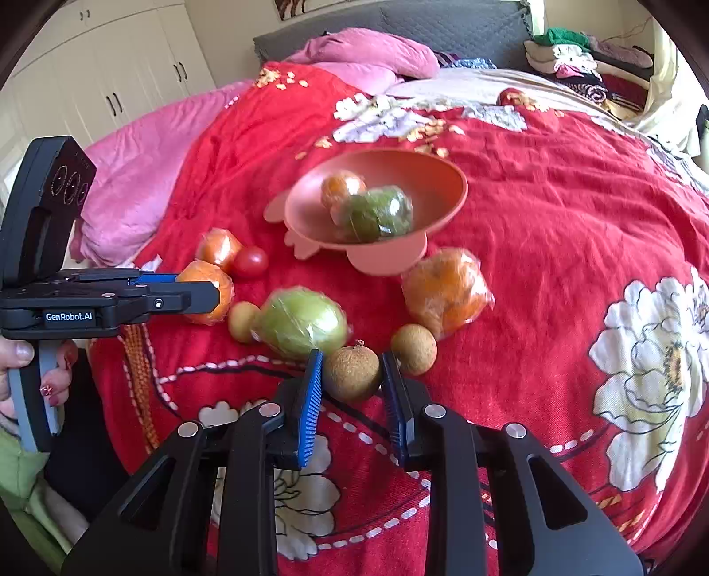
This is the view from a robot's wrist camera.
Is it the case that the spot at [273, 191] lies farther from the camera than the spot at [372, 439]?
Yes

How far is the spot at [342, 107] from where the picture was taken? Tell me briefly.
The z-distance from the camera to the spot at [342, 107] is 45.8 centimeters.

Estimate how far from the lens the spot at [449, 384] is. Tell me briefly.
The distance between the lens and the spot at [449, 384] is 11.2 centimeters.

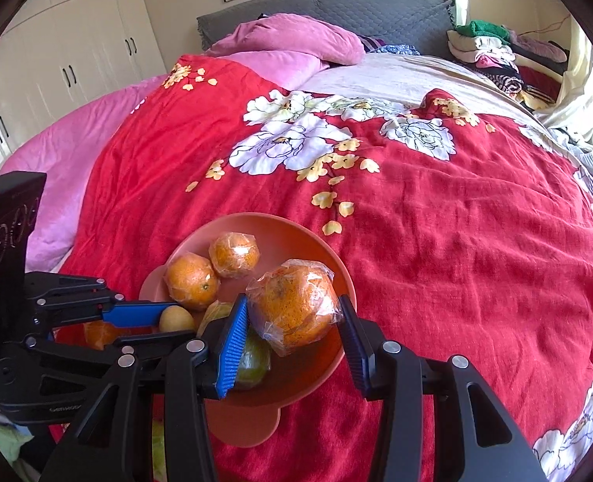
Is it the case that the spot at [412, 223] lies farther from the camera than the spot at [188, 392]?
Yes

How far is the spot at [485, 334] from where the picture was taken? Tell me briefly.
The z-distance from the camera to the spot at [485, 334] is 10.7 centimeters.

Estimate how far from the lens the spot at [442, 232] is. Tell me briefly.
The distance between the lens and the spot at [442, 232] is 16.3 centimeters.

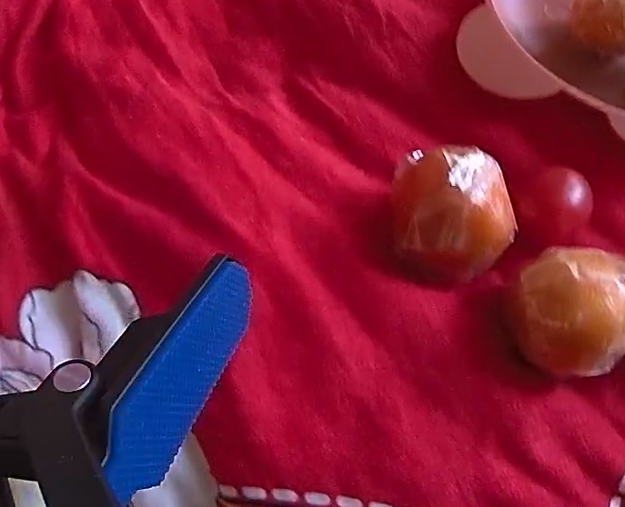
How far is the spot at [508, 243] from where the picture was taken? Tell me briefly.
The z-distance from the camera to the spot at [508, 243] is 16.5 centimeters.

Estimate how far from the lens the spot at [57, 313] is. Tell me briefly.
The distance between the lens and the spot at [57, 313] is 18.9 centimeters.

